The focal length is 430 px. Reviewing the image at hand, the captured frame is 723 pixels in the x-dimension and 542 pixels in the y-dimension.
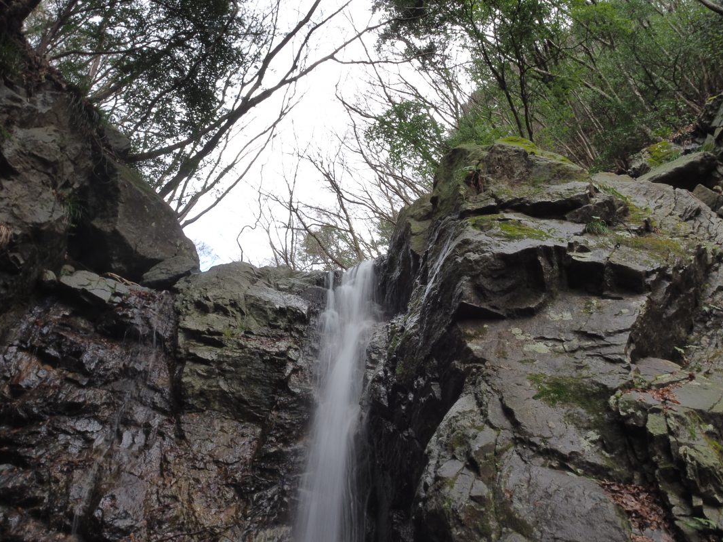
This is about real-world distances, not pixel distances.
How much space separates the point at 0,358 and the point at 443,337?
7.00 metres

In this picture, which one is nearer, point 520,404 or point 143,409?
point 520,404

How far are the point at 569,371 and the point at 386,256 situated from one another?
6.48 meters

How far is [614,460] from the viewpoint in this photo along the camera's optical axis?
11.6 ft

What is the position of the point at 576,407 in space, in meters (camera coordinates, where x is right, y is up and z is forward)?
(2.01, -1.27, 3.98)

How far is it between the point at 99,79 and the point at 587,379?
540 inches

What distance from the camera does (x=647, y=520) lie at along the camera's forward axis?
10.2 feet

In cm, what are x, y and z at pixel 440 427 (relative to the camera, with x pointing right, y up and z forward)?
(79, -156, 426)

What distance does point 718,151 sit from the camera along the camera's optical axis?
26.9 ft

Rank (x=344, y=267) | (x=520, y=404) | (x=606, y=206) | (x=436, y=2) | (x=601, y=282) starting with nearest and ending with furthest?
(x=520, y=404) < (x=601, y=282) < (x=606, y=206) < (x=436, y=2) < (x=344, y=267)

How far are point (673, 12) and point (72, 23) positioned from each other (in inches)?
627

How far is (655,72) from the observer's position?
10786 mm

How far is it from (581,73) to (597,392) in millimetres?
10835

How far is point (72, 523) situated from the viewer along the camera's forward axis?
5.64m

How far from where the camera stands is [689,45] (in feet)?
33.5

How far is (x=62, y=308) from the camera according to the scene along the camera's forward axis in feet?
26.3

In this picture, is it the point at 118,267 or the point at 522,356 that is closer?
the point at 522,356

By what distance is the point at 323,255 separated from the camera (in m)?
23.3

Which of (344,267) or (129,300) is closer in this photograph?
(129,300)

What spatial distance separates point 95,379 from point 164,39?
7936mm

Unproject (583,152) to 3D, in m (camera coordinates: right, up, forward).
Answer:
(6.86, 3.64, 13.16)

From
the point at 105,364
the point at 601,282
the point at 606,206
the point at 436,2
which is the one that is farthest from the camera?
the point at 436,2

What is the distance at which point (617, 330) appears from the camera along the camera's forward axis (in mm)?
4609
